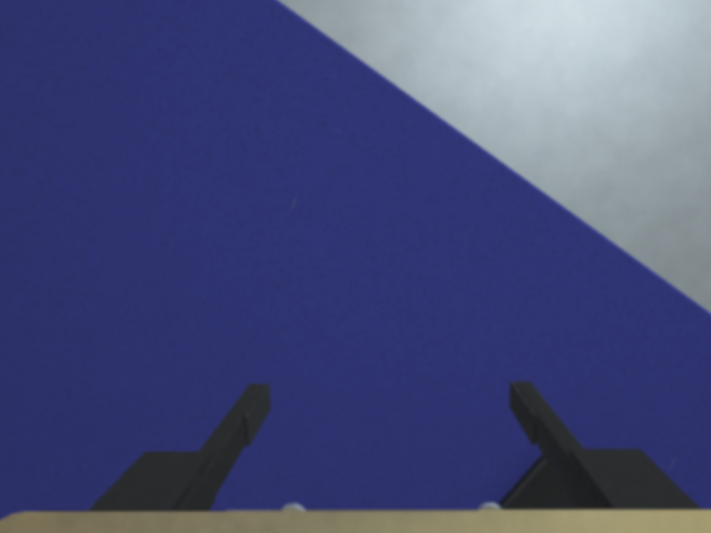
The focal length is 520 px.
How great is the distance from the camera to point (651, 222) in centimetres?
110.4

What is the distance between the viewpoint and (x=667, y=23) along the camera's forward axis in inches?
41.93

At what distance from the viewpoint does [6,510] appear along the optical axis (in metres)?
0.311

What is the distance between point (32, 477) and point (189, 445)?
95 mm

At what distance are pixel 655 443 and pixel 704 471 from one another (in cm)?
3.5

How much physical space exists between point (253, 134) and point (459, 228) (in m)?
0.122

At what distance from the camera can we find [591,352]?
0.934 feet

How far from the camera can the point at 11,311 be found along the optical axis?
0.979 feet

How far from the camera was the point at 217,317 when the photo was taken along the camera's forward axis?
293 mm

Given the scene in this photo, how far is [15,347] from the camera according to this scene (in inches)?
11.82

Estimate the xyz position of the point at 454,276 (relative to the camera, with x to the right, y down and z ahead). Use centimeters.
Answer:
(5.5, 0.5, 28.4)

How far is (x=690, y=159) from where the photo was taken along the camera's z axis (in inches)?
42.81

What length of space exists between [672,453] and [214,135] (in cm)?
31.5

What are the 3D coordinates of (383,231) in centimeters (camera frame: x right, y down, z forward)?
(1.5, -1.9, 28.4)

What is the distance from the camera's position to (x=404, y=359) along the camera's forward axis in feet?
0.952

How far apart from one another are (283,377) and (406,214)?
0.378 ft

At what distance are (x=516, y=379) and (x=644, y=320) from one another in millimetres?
78

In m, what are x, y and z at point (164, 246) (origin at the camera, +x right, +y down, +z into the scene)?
(-0.105, -0.011, 0.291)
